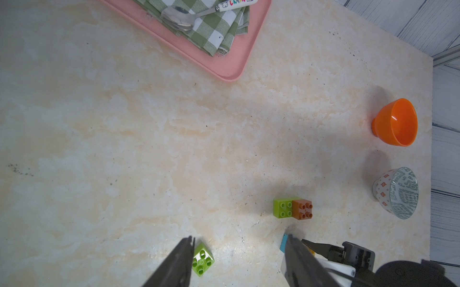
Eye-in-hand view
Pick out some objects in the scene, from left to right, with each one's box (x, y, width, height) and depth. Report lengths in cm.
1. pink tray: [100, 0, 172, 82]; 30.0 cm
2. green checkered cloth: [134, 0, 115, 56]; 27.6 cm
3. metal spoon: [161, 0, 97, 31]; 24.4 cm
4. green toy block: [192, 243, 22, 34]; 26.3 cm
5. green toy block: [273, 197, 28, 21]; 31.0 cm
6. brown toy block: [292, 199, 20, 21]; 29.9 cm
7. orange cup: [372, 99, 46, 48]; 42.3 cm
8. patterned paper cup: [373, 167, 45, 52]; 39.7 cm

